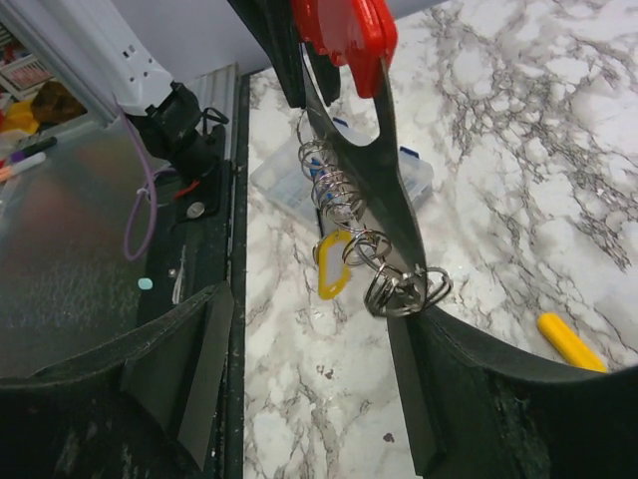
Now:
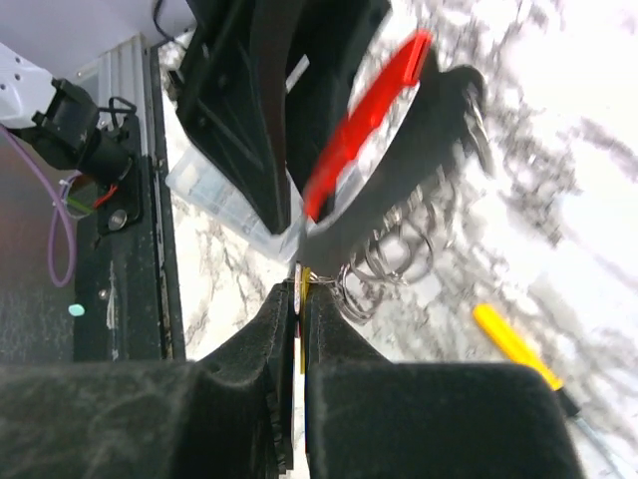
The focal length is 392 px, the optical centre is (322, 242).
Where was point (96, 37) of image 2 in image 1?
[198, 61]
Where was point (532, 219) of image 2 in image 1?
[600, 243]
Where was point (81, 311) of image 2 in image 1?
[149, 285]
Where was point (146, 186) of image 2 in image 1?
[225, 185]
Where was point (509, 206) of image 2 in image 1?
[577, 230]
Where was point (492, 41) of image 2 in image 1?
[564, 92]
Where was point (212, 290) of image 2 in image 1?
[278, 279]
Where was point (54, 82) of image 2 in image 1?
[172, 84]
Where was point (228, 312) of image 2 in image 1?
[292, 300]
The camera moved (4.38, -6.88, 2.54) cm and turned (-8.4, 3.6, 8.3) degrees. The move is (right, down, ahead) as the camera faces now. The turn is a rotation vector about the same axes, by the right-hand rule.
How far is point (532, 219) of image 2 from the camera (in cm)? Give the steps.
In image 1: (600, 243)
Lens distortion: small
Without the rotation = (600, 243) rotated by (8.4, -3.6, -8.3) degrees = (562, 149)
Shift in y = 149 - 219 = -70 px
Pixels from centre = 149 - 242 = -93 px
Depth = (focal length × move down - pixels from centre × move ahead) / shift = (392 × (-6.88) - (-93) × 2.54) / (-70) = (-2696.96 - (-236.22)) / (-70) = -2460.74 / (-70) = 35.2 cm
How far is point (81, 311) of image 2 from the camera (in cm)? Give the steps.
In image 1: (149, 285)
Lens distortion: small
Without the rotation = (149, 285) rotated by (8.4, -3.6, -8.3) degrees = (125, 255)
Shift in y = 255 - 311 = -56 px
Pixels from centre = 255 - 242 = 13 px
Depth = (focal length × move down - pixels from centre × move ahead) / shift = (392 × (-6.88) - 13 × 2.54) / (-56) = (-2696.96 - 33.02) / (-56) = -2729.98 / (-56) = 48.7 cm
